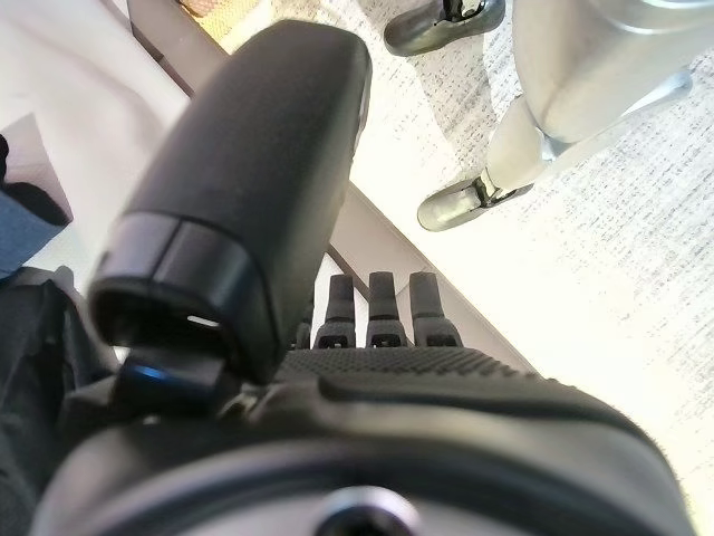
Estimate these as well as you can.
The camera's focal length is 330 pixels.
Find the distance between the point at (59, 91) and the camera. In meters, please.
0.363 m

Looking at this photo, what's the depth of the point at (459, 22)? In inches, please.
21.7 in

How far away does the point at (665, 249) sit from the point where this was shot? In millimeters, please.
531 mm

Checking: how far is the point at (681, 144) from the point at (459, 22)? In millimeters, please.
394 mm

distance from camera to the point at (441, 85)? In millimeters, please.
594 mm

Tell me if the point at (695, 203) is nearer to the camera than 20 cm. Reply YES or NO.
NO

